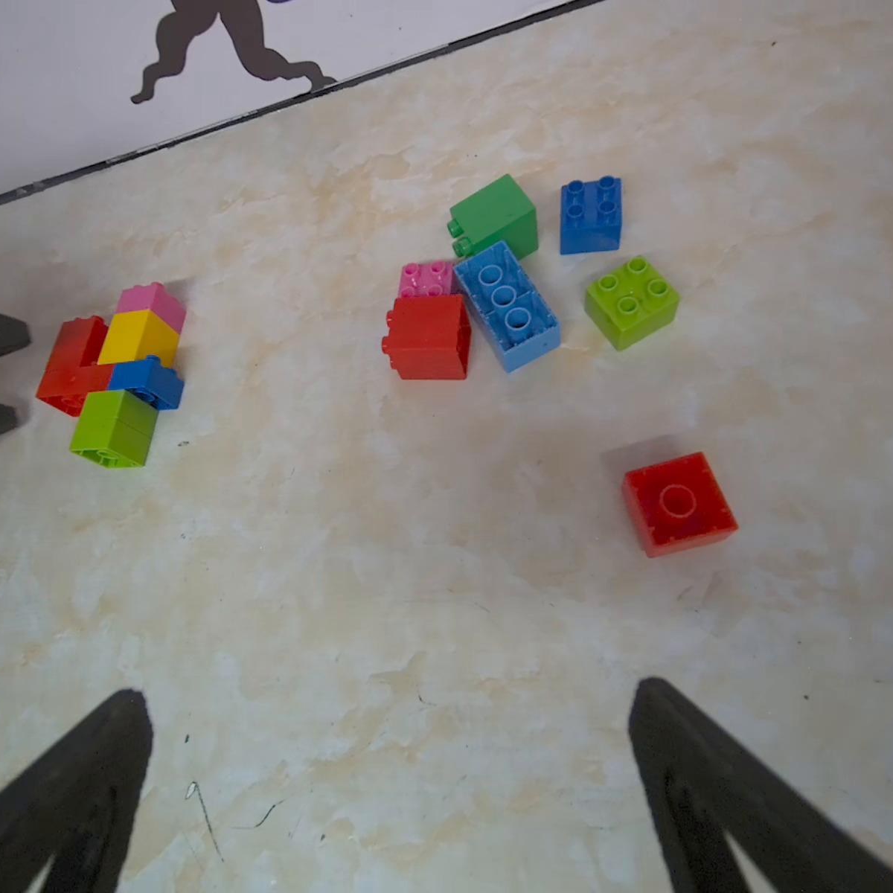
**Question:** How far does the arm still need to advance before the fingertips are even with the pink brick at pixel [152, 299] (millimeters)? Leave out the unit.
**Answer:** 287

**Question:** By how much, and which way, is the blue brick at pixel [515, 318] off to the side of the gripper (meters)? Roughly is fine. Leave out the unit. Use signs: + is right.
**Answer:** 0.07

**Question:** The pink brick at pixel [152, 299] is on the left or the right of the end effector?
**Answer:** left

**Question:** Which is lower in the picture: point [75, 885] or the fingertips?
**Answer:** Point [75, 885].

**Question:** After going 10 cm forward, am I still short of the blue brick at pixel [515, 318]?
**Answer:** Yes.

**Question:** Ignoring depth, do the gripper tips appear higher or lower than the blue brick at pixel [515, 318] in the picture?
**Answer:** Lower.

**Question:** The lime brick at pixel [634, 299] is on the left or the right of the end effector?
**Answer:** right

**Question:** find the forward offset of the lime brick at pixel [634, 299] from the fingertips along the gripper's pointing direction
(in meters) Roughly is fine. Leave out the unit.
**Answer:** 0.18

